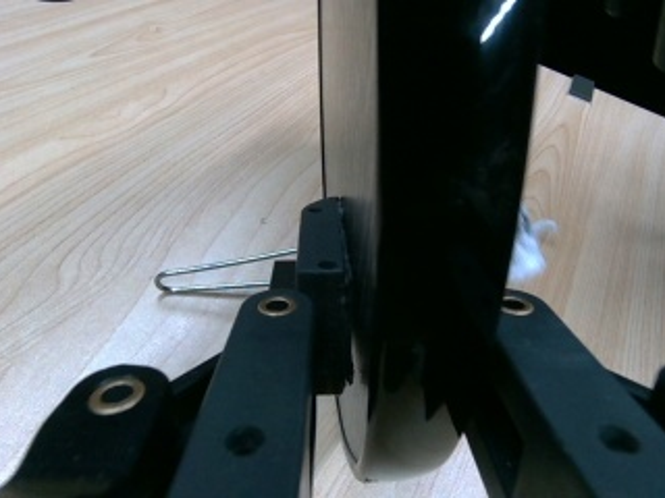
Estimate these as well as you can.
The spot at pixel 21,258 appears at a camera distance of 19.3 cm.
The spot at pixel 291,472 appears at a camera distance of 4.7 cm.
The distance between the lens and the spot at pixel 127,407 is 5.8 cm.
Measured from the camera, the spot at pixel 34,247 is 19.7 cm away.
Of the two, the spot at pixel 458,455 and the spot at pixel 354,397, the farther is the spot at pixel 458,455.
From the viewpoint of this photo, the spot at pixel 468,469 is 16.6 cm away.
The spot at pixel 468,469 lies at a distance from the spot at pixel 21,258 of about 20.1 cm.
